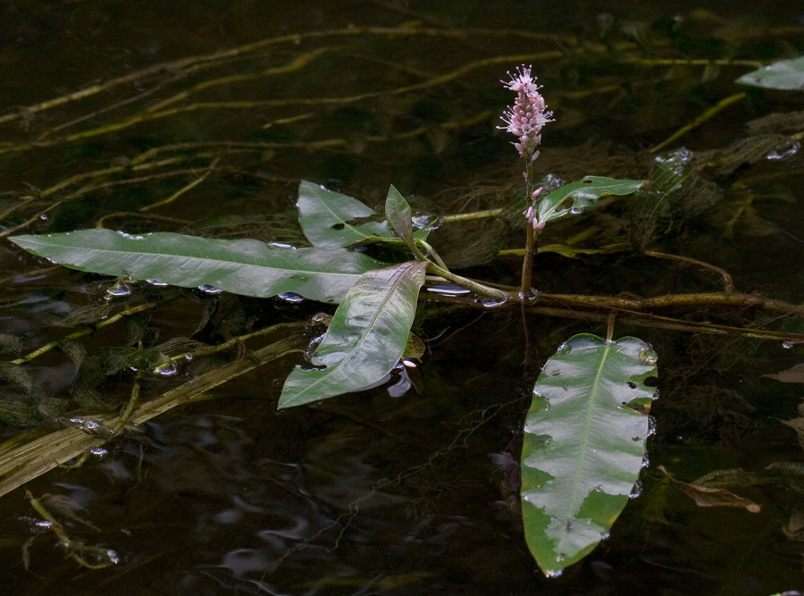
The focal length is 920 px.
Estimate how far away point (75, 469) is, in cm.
25.3
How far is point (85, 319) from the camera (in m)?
0.286
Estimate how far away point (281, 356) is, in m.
0.282
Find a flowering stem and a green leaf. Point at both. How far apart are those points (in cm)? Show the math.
Flowering stem: at (529, 239), depth ≈ 26.5 cm
Green leaf: at (205, 262), depth ≈ 27.6 cm
Offset across the image ≈ 9.6 cm
Depth offset = 27.6 - 26.5 = 1.1 cm
Total distance = √(offset across the image² + depth offset²) = √(9.6² + 1.1²) = 9.7 cm
